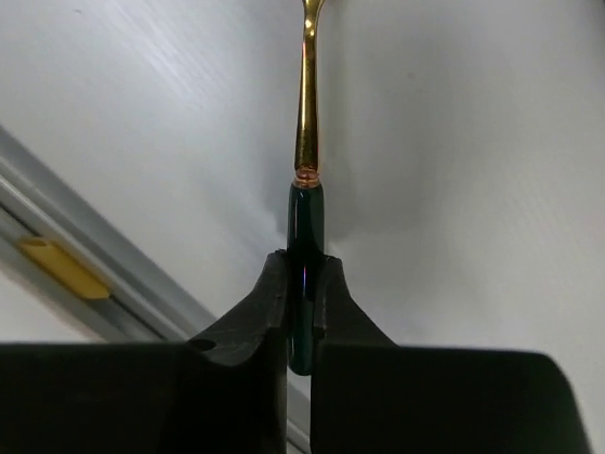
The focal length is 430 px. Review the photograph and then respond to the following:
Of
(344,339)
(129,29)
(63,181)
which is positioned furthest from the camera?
(63,181)

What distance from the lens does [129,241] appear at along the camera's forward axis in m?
0.170

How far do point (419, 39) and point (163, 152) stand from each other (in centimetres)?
9.1

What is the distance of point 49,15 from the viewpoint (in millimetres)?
128

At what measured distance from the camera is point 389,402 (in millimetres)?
31

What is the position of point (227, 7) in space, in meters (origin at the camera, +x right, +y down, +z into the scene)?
(-0.022, -0.064, 0.121)

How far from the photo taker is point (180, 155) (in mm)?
148

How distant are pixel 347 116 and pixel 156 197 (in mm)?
76

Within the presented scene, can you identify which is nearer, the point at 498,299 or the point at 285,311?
the point at 285,311

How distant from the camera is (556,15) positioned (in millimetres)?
113

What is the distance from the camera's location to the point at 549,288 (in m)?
0.164

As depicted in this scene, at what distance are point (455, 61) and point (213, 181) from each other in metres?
0.089

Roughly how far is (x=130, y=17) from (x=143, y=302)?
0.377ft

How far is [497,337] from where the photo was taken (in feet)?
0.591

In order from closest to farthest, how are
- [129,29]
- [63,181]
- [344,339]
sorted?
[344,339]
[129,29]
[63,181]

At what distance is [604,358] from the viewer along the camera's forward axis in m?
0.181

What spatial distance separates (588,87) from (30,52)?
0.173 metres

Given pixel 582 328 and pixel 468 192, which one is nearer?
pixel 468 192

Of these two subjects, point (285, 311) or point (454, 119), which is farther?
point (454, 119)

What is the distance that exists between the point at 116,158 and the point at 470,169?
0.123 meters

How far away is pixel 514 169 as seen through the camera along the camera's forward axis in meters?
0.139

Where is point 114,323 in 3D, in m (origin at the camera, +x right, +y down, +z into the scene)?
(-0.085, 0.043, 0.196)

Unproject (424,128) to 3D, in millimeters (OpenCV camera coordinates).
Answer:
(40, -32, 135)
